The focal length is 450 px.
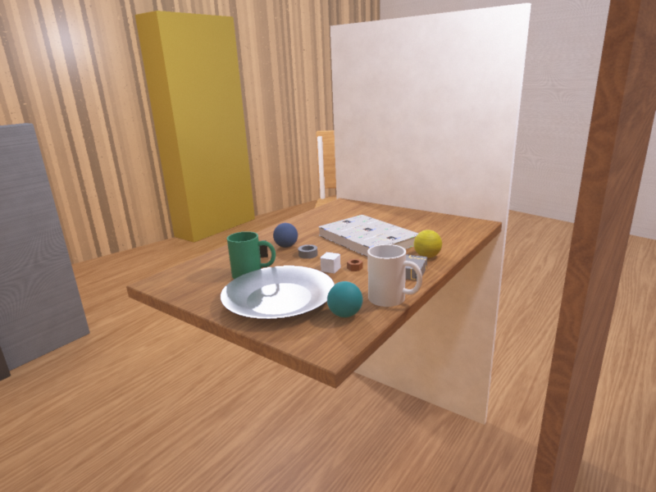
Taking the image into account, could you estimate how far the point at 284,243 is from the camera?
45.65 inches

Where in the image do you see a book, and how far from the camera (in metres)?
(366, 234), 1.182 metres

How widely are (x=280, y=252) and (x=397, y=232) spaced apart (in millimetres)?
311

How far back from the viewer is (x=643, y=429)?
59.69 inches

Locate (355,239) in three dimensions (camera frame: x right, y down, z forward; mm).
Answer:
(70, -16, 1146)

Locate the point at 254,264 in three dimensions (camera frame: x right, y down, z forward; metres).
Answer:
(-0.164, 0.041, 1.006)

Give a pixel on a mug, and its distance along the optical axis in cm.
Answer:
(247, 252), 98.7 cm

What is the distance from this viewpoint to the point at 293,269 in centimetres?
100.6

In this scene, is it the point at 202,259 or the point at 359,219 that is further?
the point at 359,219

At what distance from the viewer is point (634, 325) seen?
209.9cm

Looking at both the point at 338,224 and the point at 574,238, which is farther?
the point at 338,224

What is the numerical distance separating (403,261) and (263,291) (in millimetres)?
301

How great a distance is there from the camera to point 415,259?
1012mm

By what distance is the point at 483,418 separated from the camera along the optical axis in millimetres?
1560

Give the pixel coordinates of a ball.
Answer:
[428,243]

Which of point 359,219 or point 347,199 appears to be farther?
point 347,199

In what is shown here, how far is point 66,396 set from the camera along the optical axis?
1804mm

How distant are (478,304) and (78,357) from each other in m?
1.758

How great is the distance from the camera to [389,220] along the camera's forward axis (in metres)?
1.365

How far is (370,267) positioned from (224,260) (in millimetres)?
428
